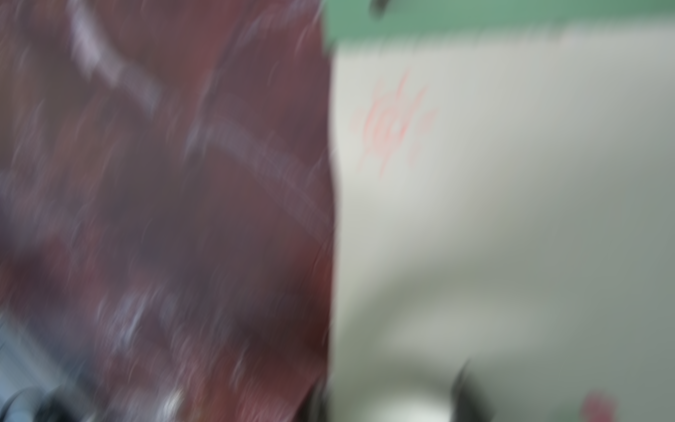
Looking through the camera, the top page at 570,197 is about 0.07 m away.
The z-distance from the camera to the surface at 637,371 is 0.07 m.
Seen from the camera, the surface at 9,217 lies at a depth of 0.30 m.
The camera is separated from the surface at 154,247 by 0.19 m.
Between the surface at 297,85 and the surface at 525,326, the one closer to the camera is the surface at 525,326.
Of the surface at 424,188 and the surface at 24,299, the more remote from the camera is the surface at 24,299.
